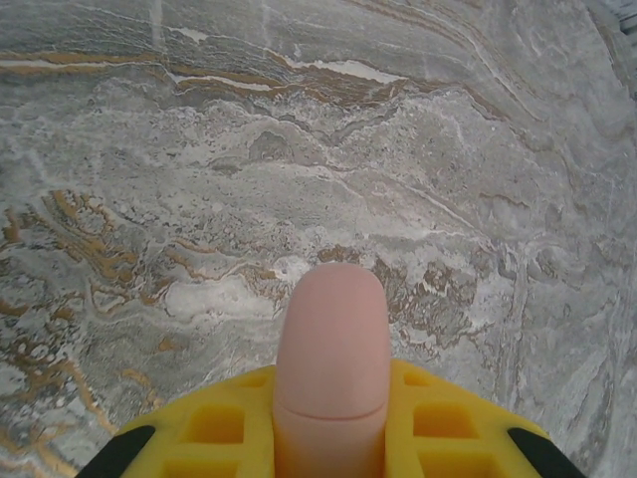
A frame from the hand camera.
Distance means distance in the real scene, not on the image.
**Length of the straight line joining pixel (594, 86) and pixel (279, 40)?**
357 millimetres.

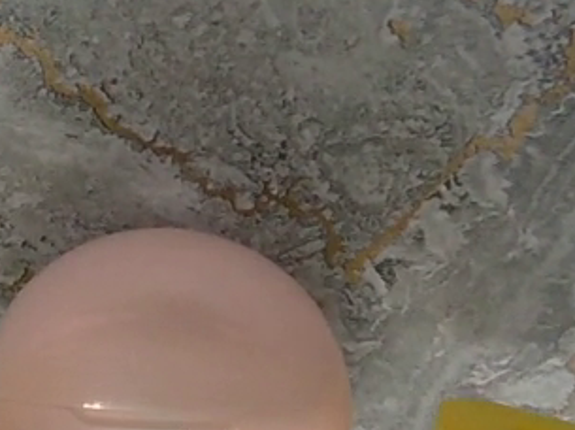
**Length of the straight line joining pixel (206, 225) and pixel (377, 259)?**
25 millimetres.

